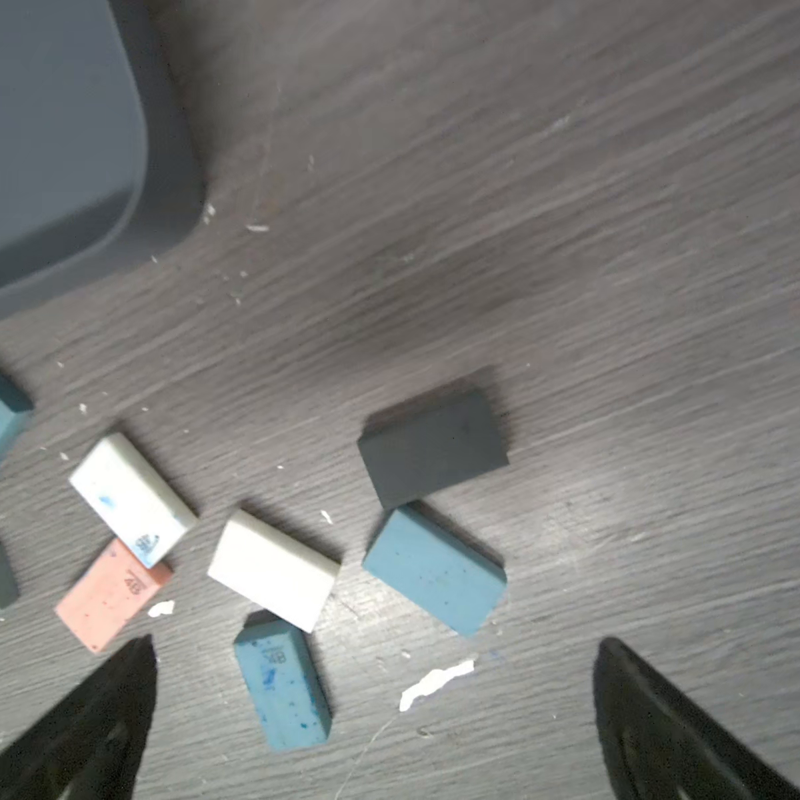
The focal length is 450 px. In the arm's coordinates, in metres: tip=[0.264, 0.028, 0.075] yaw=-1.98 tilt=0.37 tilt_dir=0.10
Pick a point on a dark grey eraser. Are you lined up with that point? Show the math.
Dark grey eraser: at (433, 451)
Spot straight below the gripper: (418, 535)
Error right in the image: about 0.005 m
Error up in the image: about 0.027 m
Image right, in the arm's axes = (cos(yaw), sin(yaw)) = (cos(-1.98), sin(-1.98)) = (-0.398, -0.917)
Image up, in the arm's axes = (-sin(yaw), cos(yaw)) = (0.917, -0.398)
Move = error right * image right + error up * image up = 0.005 * (-0.398, -0.917) + 0.027 * (0.917, -0.398) = (0.023, -0.015) m
Target = tip + move = (0.264, 0.028) + (0.023, -0.015) = (0.287, 0.013) m
Distance to move = sqrt(0.023^2 + (-0.015)^2) = 0.027 m
Lined up (within 0.02 m)? 0.027 >= 0.02, so no
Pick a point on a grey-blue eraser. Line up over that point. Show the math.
Grey-blue eraser: at (415, 559)
Spot straight below the gripper: (418, 535)
Error right in the image: about -0.001 m
Error up in the image: about -0.008 m
Image right, in the arm's axes = (cos(yaw), sin(yaw)) = (cos(-1.98), sin(-1.98)) = (-0.398, -0.917)
Image up, in the arm's axes = (-sin(yaw), cos(yaw)) = (0.917, -0.398)
Move = error right * image right + error up * image up = -0.001 * (-0.398, -0.917) + (-0.008) * (0.917, -0.398) = (-0.007, 0.004) m
Target = tip + move = (0.264, 0.028) + (-0.007, 0.004) = (0.257, 0.032) m
Distance to move = sqrt((-0.007)^2 + 0.004^2) = 0.008 m
Lined up before moving (within 0.02 m)? 0.008 < 0.02, so yes
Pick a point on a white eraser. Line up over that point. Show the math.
White eraser: at (269, 568)
Spot straight below the gripper: (418, 535)
Error right in the image: about -0.054 m
Error up in the image: about -0.016 m
Image right, in the arm's axes = (cos(yaw), sin(yaw)) = (cos(-1.98), sin(-1.98)) = (-0.398, -0.917)
Image up, in the arm's axes = (-sin(yaw), cos(yaw)) = (0.917, -0.398)
Move = error right * image right + error up * image up = -0.054 * (-0.398, -0.917) + (-0.016) * (0.917, -0.398) = (0.007, 0.056) m
Target = tip + move = (0.264, 0.028) + (0.007, 0.056) = (0.271, 0.084) m
Distance to move = sqrt(0.007^2 + 0.056^2) = 0.056 m
Lined up before moving (within 0.02 m)? 0.056 >= 0.02, so no
